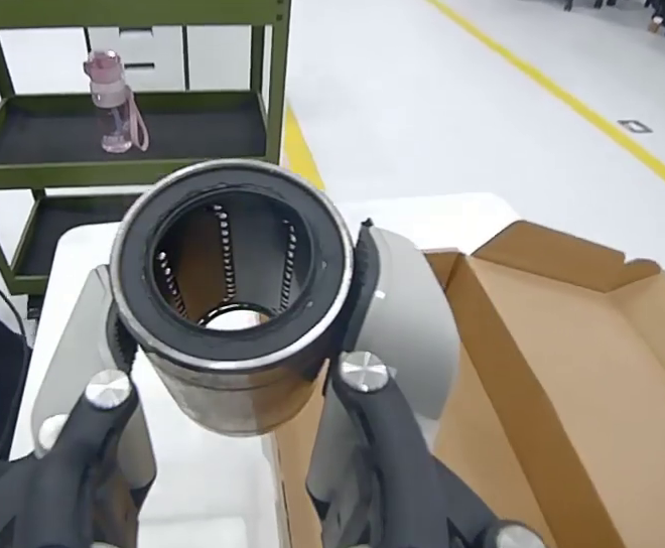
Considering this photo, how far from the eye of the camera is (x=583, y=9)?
3.214m

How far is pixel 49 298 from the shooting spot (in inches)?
19.25

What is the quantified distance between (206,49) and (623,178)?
1.546m

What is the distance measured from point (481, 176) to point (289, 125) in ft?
2.387

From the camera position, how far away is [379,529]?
68 mm

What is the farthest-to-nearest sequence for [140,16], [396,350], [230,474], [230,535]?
[140,16], [230,474], [230,535], [396,350]

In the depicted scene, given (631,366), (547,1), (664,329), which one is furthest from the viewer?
(547,1)

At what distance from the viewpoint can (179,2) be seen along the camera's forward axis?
70.9cm

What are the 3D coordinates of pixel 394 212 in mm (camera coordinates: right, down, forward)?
(75, -82, 638)

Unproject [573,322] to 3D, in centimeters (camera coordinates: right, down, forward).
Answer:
(22.6, 4.5, 48.9)

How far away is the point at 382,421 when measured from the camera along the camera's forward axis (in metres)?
0.082

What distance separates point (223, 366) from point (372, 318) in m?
0.032

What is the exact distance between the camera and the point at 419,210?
0.645 metres

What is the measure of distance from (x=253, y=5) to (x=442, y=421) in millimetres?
674

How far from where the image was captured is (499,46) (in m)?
2.595

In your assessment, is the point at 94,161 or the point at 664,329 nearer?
the point at 664,329

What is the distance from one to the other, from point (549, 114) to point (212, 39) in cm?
140.0

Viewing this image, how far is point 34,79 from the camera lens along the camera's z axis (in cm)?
194.0

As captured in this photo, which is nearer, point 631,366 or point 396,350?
point 396,350

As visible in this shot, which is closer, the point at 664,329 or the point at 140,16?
the point at 664,329

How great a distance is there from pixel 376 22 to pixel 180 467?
2857 millimetres

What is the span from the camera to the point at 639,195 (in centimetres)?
170.7

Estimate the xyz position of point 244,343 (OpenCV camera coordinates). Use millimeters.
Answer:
(-19, 14, 98)
